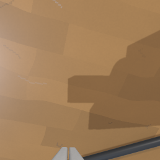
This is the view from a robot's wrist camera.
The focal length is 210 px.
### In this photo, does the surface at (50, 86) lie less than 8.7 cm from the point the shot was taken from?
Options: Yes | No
No

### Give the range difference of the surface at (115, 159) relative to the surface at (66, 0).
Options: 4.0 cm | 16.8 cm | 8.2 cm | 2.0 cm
4.0 cm

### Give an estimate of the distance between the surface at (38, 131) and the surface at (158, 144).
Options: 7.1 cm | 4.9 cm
7.1 cm

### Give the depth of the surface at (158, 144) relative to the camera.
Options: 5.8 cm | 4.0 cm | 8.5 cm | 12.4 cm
12.4 cm

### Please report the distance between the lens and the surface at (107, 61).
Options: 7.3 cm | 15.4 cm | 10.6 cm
10.6 cm

